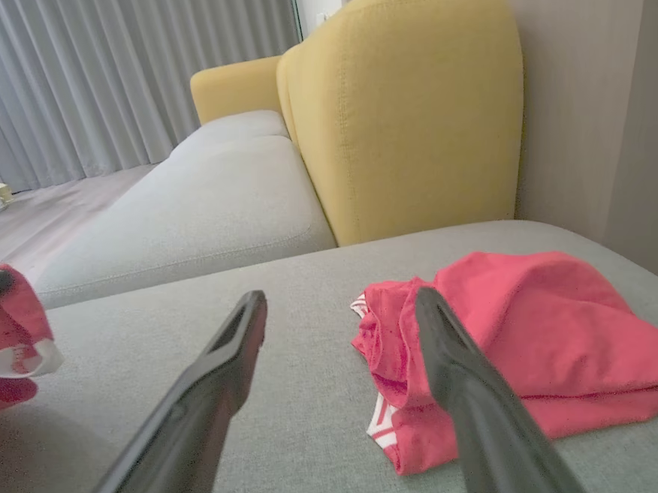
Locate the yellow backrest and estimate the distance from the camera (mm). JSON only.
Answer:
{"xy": [409, 106], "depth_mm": 540}

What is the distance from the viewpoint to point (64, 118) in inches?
134.82

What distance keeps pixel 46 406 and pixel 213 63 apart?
146.53 inches

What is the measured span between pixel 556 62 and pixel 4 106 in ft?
14.383

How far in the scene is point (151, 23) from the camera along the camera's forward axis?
326.3 cm

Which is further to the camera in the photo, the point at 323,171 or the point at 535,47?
the point at 323,171

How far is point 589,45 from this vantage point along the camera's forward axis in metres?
0.464

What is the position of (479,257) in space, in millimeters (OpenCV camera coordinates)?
(132, 9, 322)

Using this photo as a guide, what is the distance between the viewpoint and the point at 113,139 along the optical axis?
11.618 feet

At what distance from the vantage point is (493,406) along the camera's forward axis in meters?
0.067

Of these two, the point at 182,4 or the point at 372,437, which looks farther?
the point at 182,4

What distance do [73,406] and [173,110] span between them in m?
3.766

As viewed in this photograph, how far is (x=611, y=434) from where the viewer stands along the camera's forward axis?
0.209 m

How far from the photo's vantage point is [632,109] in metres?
0.431

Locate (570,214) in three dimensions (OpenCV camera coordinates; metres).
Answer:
(0.363, -0.048, 0.548)

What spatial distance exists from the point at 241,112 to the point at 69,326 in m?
2.617

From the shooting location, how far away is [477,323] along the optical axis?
24.4 cm
